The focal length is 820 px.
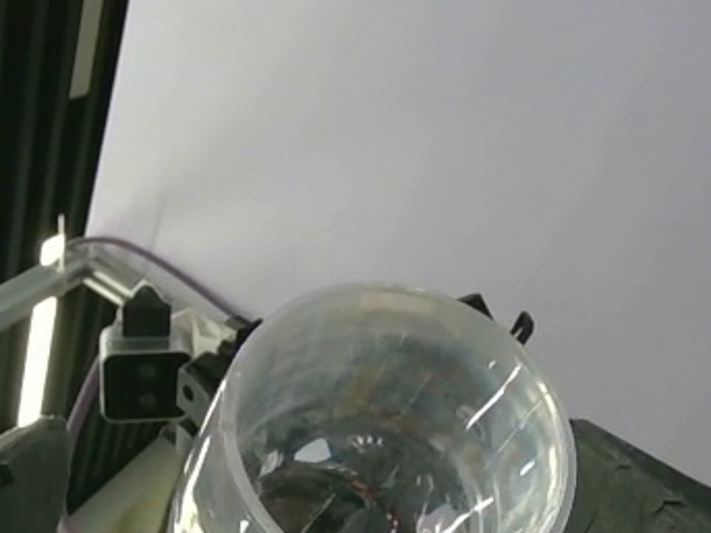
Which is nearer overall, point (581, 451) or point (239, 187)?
point (581, 451)

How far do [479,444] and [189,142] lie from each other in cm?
70.8

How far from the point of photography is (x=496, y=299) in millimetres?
739

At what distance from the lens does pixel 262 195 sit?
0.80 metres

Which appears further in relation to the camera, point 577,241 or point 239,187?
point 239,187

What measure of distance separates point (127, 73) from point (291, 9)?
201 millimetres

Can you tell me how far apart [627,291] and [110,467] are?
3.39 metres

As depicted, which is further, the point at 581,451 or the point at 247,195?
the point at 247,195

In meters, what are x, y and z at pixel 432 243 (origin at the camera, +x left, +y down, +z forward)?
(-0.069, -0.020, 0.744)

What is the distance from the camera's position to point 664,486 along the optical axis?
0.347 ft

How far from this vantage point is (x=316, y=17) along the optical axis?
2.313 feet

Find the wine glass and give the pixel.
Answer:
(374, 478)

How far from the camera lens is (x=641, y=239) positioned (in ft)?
2.18

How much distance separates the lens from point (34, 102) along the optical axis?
96.53 inches

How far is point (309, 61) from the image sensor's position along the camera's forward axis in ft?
2.37

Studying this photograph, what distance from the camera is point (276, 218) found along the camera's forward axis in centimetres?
80.3

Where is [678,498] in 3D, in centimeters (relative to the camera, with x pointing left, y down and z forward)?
(-4.1, 2.9, 10.1)

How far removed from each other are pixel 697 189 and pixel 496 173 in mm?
157
